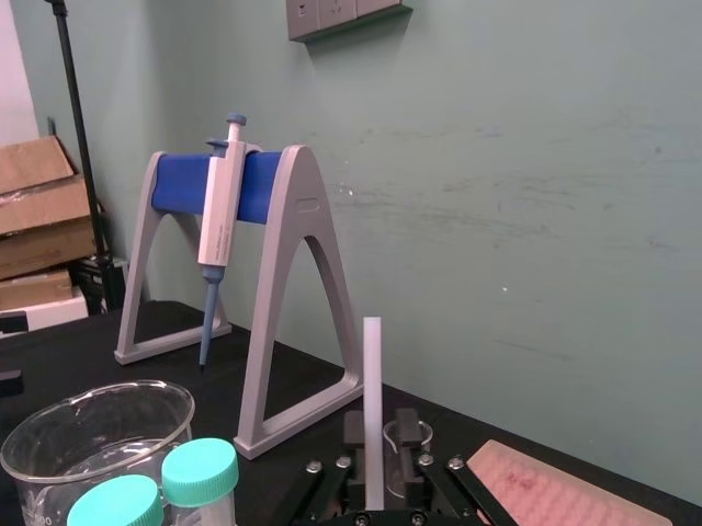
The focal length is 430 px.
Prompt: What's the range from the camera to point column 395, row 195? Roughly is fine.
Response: 78 cm

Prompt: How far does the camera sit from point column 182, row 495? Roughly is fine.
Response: 19 cm

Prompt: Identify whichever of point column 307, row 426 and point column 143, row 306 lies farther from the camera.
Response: point column 143, row 306

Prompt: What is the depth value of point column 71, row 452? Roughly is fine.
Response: 26 cm

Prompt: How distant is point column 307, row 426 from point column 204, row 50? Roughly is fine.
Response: 103 cm

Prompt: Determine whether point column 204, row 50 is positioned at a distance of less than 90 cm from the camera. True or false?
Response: false

